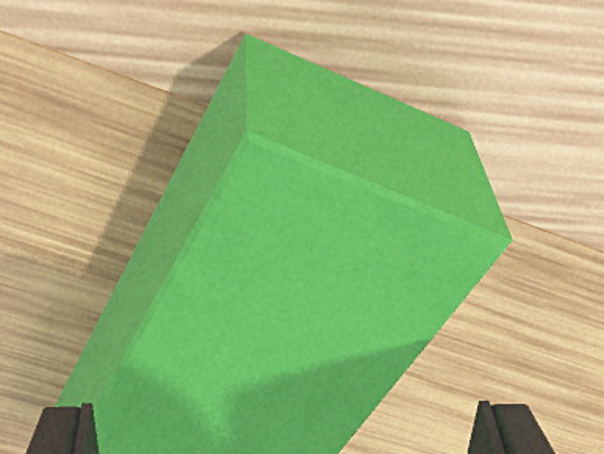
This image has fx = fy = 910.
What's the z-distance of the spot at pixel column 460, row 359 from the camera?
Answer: Roughly 22.0 cm from the viewpoint.
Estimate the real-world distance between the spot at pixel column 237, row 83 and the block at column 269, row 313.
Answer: About 4.0 cm apart.
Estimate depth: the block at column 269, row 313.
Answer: 15.9 cm or so.
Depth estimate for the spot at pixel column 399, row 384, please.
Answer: It's about 22.4 cm away.
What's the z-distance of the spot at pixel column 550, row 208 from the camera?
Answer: Around 19.6 cm.
